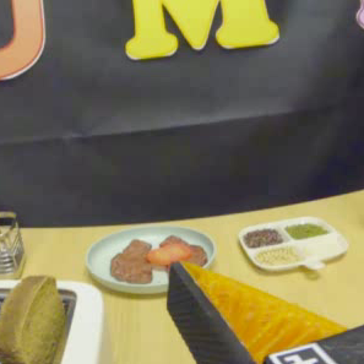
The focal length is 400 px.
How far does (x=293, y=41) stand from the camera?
2.799 ft

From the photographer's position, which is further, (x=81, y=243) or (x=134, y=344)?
(x=81, y=243)

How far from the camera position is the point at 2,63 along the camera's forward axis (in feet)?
2.526

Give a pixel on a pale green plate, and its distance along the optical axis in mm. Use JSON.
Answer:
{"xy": [107, 249], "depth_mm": 662}

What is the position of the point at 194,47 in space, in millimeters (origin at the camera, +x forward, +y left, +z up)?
(830, -35, 337)

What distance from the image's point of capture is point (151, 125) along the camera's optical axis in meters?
0.868

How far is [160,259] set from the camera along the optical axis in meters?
0.616

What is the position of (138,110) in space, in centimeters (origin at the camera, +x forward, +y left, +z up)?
(85.4, 9.6, 17.9)

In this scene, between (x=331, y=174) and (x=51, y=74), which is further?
(x=331, y=174)

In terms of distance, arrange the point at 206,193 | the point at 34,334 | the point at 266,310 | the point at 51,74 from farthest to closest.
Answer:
the point at 206,193 → the point at 51,74 → the point at 34,334 → the point at 266,310

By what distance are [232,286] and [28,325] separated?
115 millimetres

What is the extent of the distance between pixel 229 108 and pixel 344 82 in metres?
0.314

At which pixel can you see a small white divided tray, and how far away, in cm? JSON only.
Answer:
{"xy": [295, 244], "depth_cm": 62.9}

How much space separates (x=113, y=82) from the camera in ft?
2.715

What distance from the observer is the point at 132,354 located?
1.380 feet

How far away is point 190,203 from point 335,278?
47.1cm

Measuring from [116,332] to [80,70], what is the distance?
2.053 ft

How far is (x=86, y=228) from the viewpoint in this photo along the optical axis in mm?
800

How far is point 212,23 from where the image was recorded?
0.819 meters
